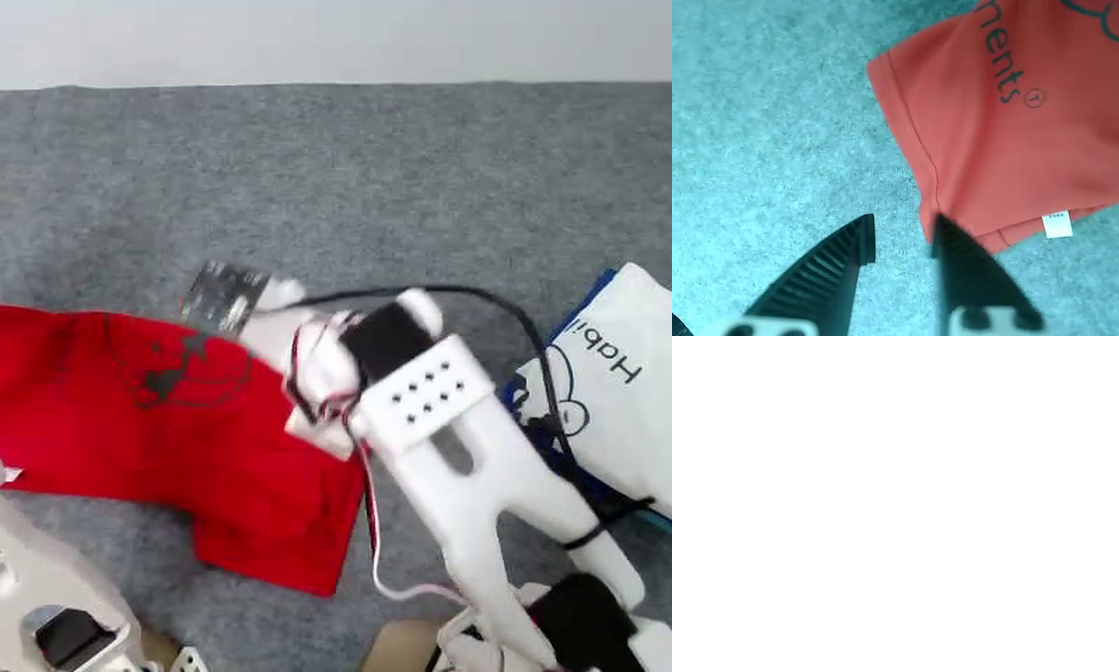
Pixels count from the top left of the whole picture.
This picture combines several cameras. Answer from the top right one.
Range to the red shirt at (1007, 126) (millimetres)?
204 mm.
Which lies at the greater depth: the surface at (994, 172) or the surface at (714, 233)?
The surface at (714, 233).
Quick one: the surface at (977, 89) nearer the lens than the surface at (926, 220)? (yes/no)
Yes.
